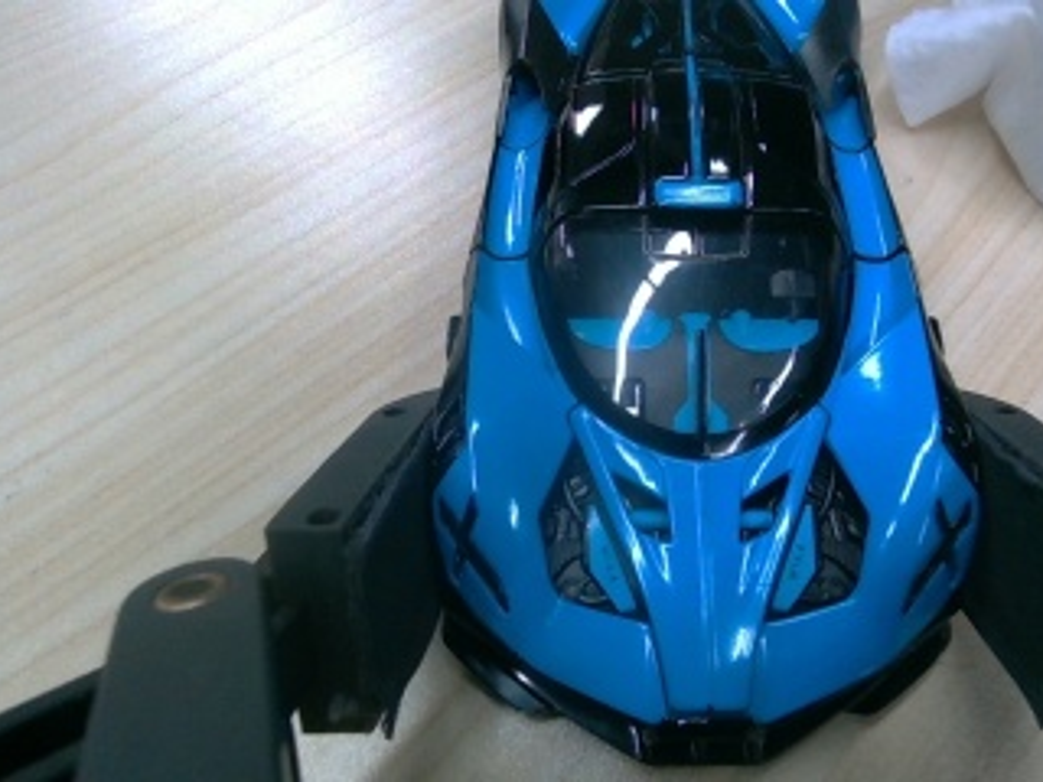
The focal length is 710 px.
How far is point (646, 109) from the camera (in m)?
0.090
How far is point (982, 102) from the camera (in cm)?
14.5
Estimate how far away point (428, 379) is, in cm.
11.8
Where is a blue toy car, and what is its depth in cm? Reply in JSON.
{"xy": [705, 467], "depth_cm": 7.6}
